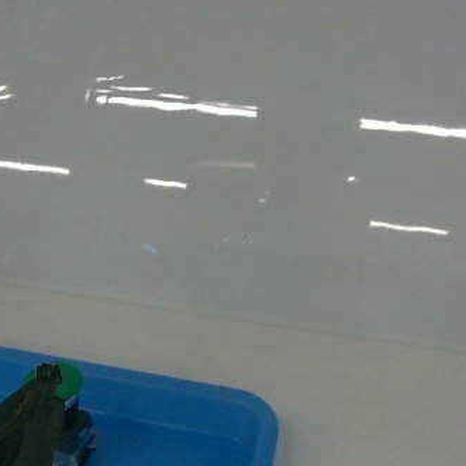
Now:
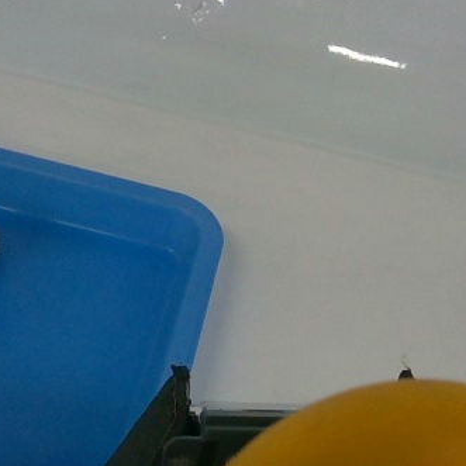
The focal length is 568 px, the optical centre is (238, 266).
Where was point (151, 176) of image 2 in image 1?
[215, 374]
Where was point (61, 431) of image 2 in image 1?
out of view
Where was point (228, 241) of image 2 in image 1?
[283, 427]
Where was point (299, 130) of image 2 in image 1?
[337, 321]
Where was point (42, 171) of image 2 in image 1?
[130, 379]
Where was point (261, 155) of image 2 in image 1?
[306, 347]
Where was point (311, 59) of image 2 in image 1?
[340, 265]
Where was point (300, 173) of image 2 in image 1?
[342, 360]
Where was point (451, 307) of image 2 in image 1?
out of view
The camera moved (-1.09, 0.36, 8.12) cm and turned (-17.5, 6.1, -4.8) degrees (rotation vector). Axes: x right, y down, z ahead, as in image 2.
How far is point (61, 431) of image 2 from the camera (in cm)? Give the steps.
Match in image 1: out of view, so can't triangulate
Estimated depth ≈ 26.8 cm
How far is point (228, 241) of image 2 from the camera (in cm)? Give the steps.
Match in image 1: (283, 427)
Lens distortion: small
Corrected for the turn = (283, 427) rotated by (17.5, -6.1, 4.8) degrees = (216, 250)
Disparity in x = 216 - 228 = -12 px
Pixels from centre = 216 - 238 = -22 px
Depth = (focal length × move right - pixels from centre × move ahead) / disparity = (568 × (-1.09) - (-22) × 8.12) / (-12) = (-619.12 - (-178.64)) / (-12) = -440.48 / (-12) = 36.7 cm
